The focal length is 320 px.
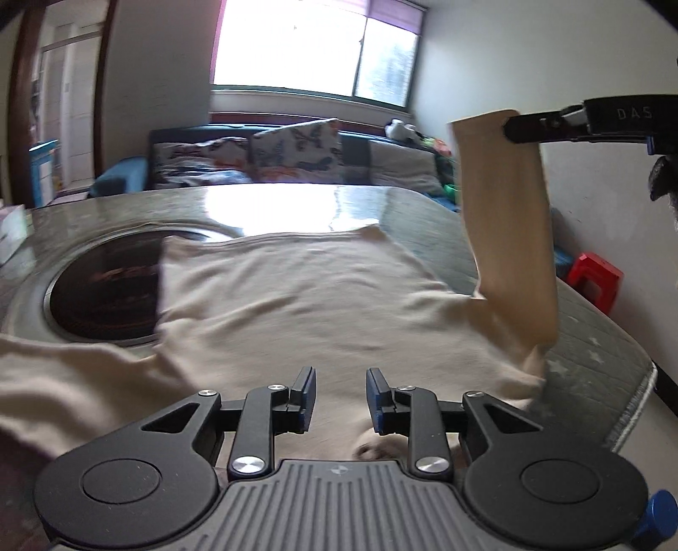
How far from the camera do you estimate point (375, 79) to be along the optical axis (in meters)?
2.665

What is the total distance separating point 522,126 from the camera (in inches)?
5.88

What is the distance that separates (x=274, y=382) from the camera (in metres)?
0.193

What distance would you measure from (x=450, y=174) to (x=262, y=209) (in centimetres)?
236.5

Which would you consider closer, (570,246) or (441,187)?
(570,246)

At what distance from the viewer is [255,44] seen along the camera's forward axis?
2056 mm

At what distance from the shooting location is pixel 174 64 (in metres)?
1.398

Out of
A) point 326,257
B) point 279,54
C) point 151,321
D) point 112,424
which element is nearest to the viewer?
point 112,424

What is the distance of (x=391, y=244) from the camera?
15.92 inches

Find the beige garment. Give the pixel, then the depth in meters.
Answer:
(296,296), 0.281 meters

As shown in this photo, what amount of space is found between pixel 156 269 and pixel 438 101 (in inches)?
124.73

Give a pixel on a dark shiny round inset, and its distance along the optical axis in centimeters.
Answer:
(106, 288), 25.7 centimeters

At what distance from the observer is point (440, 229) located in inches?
20.88

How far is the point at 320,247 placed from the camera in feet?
1.249

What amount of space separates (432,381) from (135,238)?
0.392 meters

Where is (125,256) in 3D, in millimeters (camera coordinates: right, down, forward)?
(-260, -50, 313)

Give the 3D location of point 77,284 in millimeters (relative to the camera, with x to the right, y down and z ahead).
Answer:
(-285, -14, 252)

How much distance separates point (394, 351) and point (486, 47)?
2999 millimetres

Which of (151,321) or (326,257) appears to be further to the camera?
(326,257)
